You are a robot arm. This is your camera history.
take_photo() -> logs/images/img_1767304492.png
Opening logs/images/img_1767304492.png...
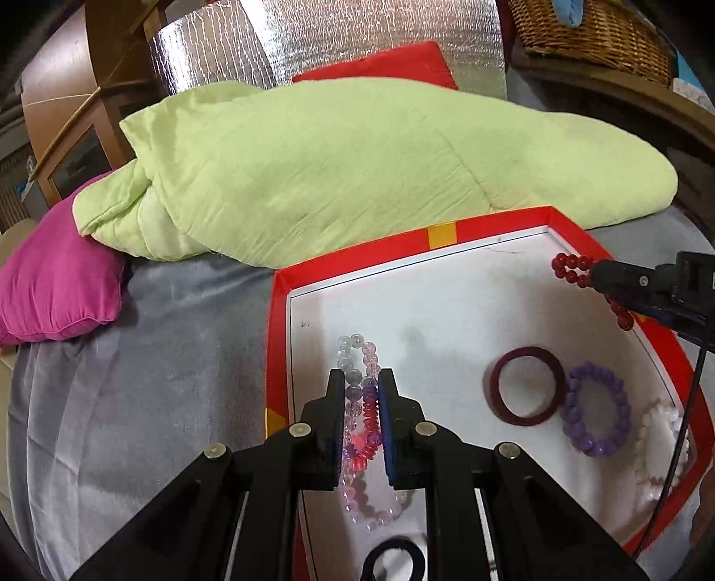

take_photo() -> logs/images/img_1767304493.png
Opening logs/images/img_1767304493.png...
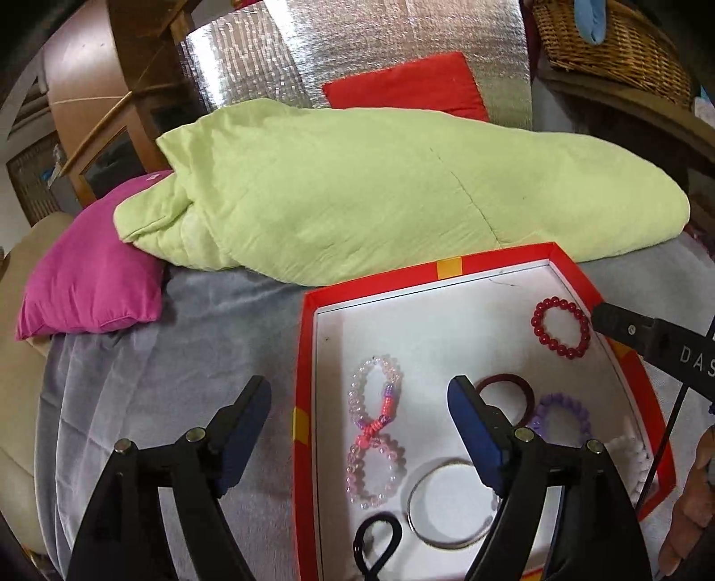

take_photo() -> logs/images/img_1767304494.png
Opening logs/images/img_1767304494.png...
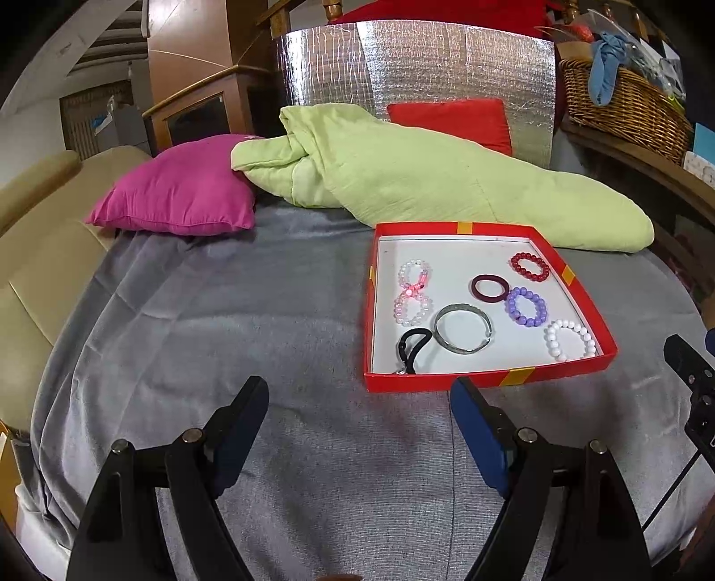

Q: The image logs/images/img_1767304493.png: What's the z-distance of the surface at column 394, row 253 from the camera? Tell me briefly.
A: Maybe 10.4 inches.
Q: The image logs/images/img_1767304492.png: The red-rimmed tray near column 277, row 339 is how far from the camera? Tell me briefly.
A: It's roughly 7.0 inches from the lens.
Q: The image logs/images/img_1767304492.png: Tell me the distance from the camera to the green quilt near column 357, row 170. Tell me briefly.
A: I'd say 7.8 inches.
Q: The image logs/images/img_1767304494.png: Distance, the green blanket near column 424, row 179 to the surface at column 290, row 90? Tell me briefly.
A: About 31.1 inches, straight-line.
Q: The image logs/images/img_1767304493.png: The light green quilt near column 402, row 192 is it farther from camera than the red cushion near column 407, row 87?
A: No.
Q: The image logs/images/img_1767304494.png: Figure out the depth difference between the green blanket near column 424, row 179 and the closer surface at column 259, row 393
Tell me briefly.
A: It's 11.2 inches deeper.
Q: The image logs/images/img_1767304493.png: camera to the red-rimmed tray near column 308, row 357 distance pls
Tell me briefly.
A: I'd say 9.0 inches.
